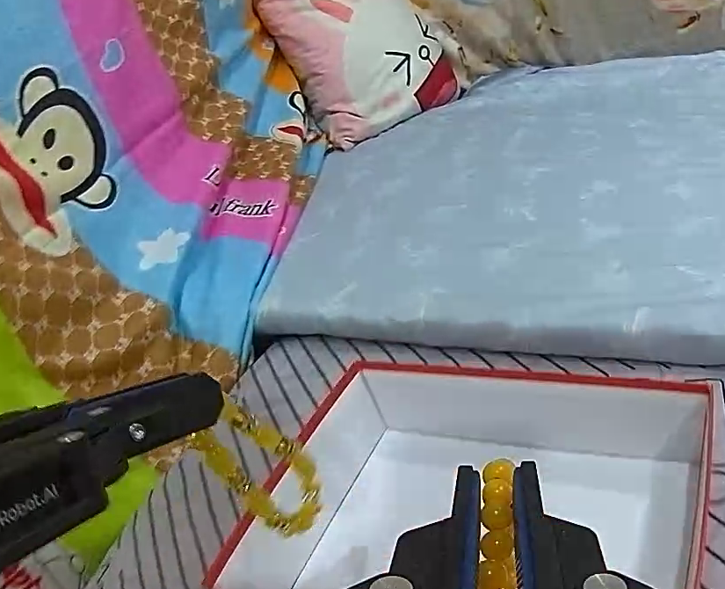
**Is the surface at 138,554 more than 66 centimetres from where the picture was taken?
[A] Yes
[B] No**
B

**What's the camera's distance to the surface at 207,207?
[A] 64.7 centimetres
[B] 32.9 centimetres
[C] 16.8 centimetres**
A

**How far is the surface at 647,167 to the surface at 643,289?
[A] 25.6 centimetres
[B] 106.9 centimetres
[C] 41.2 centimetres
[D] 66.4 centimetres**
A

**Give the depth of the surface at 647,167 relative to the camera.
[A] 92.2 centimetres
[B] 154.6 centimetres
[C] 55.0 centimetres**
C

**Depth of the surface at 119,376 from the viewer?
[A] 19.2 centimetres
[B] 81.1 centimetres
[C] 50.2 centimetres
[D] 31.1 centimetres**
C

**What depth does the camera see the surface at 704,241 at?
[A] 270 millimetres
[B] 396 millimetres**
B

